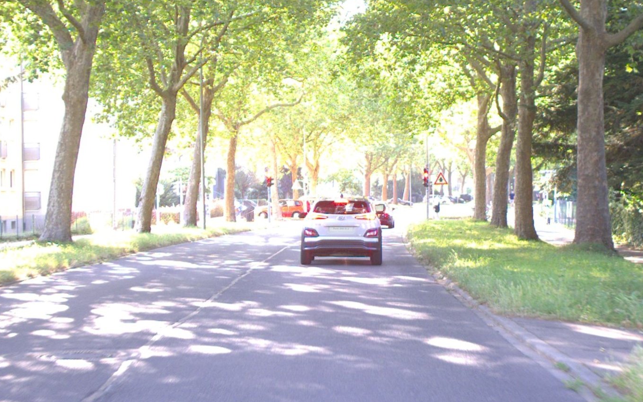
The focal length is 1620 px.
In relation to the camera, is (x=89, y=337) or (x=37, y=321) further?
(x=37, y=321)

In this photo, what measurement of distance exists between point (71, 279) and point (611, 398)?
20766mm

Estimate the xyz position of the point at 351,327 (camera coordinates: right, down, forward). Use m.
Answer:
(0.38, 1.56, 20.09)

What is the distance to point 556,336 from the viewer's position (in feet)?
62.2

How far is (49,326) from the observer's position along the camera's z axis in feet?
65.3

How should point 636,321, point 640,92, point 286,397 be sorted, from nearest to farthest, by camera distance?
point 286,397 < point 636,321 < point 640,92

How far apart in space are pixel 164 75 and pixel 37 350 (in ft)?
144

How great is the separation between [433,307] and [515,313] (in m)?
3.67

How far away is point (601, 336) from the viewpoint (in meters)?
19.2

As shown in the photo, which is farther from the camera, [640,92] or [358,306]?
[640,92]

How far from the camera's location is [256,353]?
650 inches

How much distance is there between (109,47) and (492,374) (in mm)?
32697

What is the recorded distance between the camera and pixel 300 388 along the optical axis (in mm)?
13474

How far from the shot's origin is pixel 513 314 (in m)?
20.9

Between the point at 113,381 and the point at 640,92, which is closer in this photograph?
the point at 113,381

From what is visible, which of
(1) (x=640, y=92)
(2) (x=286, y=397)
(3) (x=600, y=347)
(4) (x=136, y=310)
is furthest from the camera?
(1) (x=640, y=92)

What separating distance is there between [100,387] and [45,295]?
1368 cm

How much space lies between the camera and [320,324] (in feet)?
67.2

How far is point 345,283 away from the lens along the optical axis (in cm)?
3106

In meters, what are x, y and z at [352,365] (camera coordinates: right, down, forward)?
(0.30, 1.55, 15.34)

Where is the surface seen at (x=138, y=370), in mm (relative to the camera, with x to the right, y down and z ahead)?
(-1678, 1546, 14841)

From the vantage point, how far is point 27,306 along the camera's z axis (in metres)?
23.8

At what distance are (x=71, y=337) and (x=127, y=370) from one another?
3.64 m
